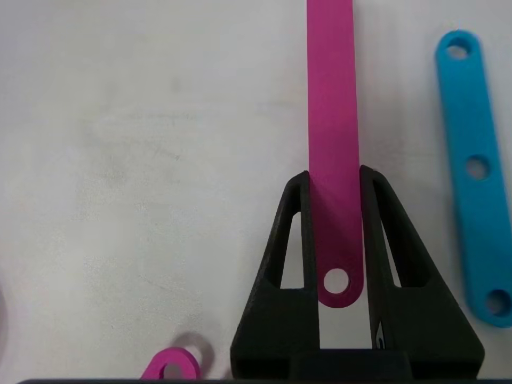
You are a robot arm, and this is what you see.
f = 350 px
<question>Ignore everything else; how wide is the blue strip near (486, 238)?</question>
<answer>approx. 1.8 cm</answer>
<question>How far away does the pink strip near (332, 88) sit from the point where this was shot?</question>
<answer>approx. 13.0 cm</answer>
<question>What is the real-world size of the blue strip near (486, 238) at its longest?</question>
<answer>approx. 11.5 cm</answer>
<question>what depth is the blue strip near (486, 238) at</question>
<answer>approx. 12.5 cm</answer>
